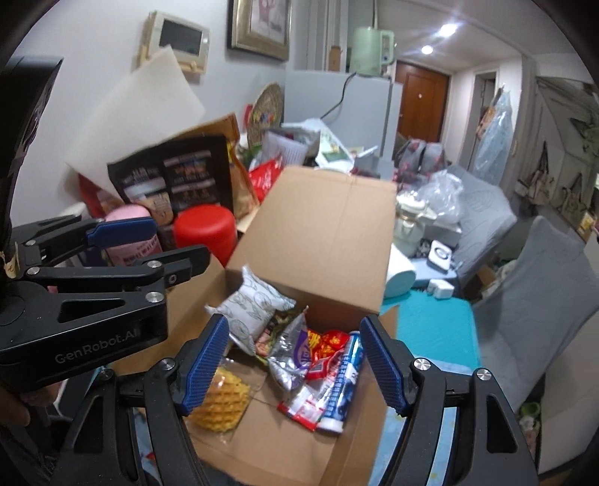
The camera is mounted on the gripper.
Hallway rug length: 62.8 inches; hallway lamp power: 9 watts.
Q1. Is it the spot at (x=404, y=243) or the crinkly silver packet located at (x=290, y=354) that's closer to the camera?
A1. the crinkly silver packet located at (x=290, y=354)

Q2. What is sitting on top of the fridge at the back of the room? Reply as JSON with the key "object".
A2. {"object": "green kettle"}

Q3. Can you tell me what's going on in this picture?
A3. A black gripper with blue pads is held over an open cardboard box of packaged snacks on a cluttered table in a home.

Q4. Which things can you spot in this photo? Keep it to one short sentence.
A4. I can see a cardboard box of snacks, black gripper jaws with blue pads, a red lid, a fridge, a kettle, grey-covered chairs and a wooden door.

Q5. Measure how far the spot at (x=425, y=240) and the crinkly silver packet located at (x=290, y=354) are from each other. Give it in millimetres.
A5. approximately 514 mm

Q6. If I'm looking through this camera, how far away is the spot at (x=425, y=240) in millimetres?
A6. approximately 573 mm

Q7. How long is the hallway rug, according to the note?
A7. 62.8 inches

